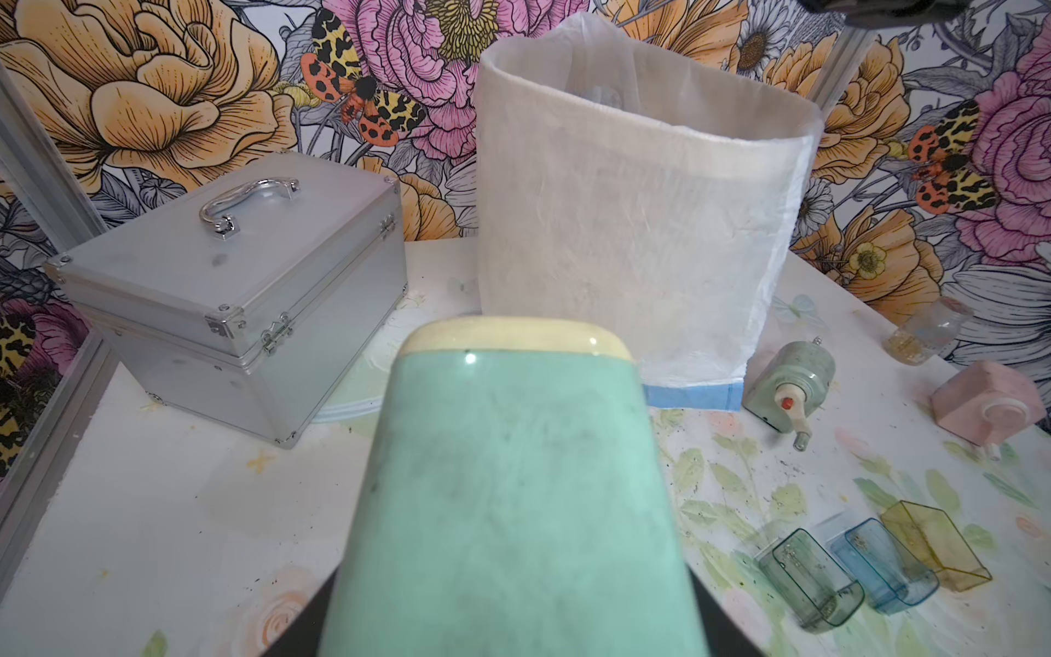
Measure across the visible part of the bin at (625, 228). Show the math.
Real size ≈ 23.8 cm
Edges: (477, 163), (784, 261)
Size in pixels = √((784 − 477)² + (261 − 163)²) = 322 px
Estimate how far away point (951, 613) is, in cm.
33.2
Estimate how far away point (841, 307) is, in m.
0.65
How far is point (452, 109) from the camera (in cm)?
53.4
